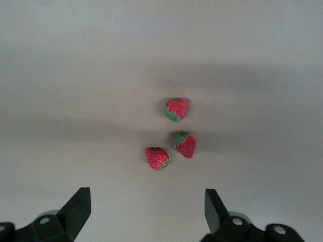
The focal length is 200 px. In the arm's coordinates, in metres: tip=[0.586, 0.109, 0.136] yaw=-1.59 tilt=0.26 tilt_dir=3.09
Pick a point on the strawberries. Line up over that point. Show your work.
Strawberries: at (185, 144)
Where the gripper would land: (155, 128)
Gap right in the image ≈ 0.043 m
Gap up in the image ≈ -0.014 m
Image right, in the arm's axes = (cos(yaw), sin(yaw)) = (cos(-1.59), sin(-1.59)) = (-0.019, -1.000)
Image up, in the arm's axes = (-sin(yaw), cos(yaw)) = (1.000, -0.019)
Move = gap right × image right + gap up × image up = 0.043 × (-0.019, -1.000) + (-0.014) × (1.000, -0.019) = (-0.015, -0.043) m
New position = tip + move = (0.586, 0.109) + (-0.015, -0.043) = (0.571, 0.066) m
Length of the move = √((-0.015)² + (-0.043)²) = 0.046 m
Lined up to begin with (within 0.02 m)? 0.046 ≥ 0.02, so no
